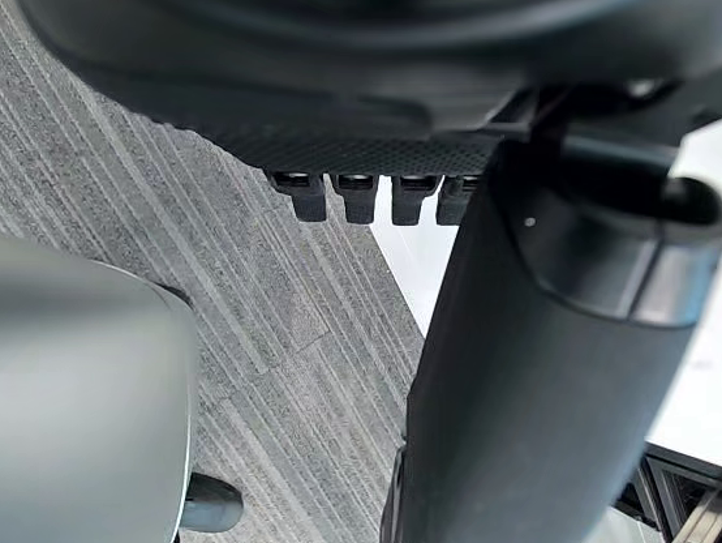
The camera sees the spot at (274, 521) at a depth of 0.61 meters.
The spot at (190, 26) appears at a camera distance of 0.04 meters.
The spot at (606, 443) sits 0.04 meters from the camera.
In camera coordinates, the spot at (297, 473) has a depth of 0.63 meters.
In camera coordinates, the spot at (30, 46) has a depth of 0.53 meters.
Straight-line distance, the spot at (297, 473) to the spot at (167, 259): 0.39 meters.
